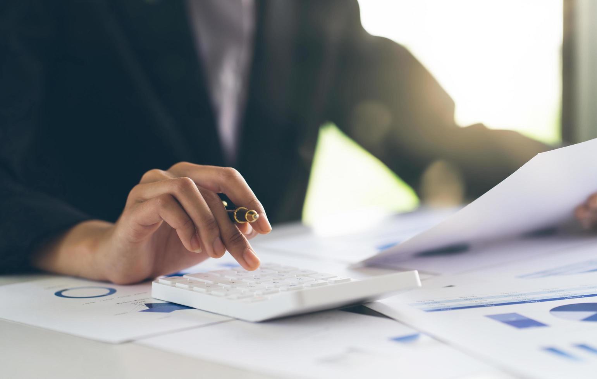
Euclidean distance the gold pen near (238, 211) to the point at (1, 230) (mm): 229
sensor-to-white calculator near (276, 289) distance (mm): 532
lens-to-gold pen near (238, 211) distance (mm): 601
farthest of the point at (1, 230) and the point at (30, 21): point at (30, 21)
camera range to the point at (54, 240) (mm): 700
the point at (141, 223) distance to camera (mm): 613
